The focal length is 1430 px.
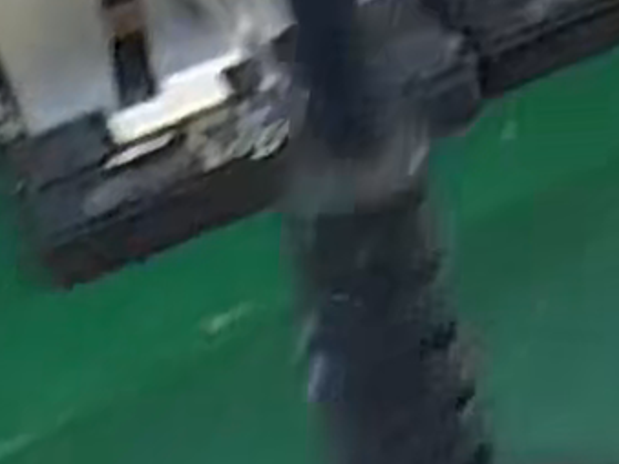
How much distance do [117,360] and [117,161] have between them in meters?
0.06

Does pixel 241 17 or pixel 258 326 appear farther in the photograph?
pixel 241 17

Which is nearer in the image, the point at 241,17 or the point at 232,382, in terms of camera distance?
the point at 232,382

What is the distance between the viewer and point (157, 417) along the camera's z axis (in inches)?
16.60

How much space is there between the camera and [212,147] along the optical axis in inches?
17.31

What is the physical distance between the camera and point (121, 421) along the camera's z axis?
1.388 ft

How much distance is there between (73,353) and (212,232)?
0.05m

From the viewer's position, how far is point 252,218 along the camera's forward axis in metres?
0.43

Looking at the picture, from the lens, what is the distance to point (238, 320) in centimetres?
42.4

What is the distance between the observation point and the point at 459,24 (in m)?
0.45

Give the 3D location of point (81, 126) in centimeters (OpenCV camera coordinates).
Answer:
(-7.1, -3.3, 45.7)

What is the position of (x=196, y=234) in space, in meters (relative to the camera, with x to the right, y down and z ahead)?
(-0.033, 0.001, 0.432)

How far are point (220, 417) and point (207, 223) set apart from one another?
0.189 feet

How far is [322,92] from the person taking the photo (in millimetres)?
447

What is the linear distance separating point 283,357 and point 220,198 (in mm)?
52

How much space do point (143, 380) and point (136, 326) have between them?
1.6 cm

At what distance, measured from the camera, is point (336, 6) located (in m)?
0.47

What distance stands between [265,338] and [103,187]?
6.6 centimetres

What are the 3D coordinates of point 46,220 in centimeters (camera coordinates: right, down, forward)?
(-7.8, -0.4, 43.8)

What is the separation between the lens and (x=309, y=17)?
46.6 centimetres
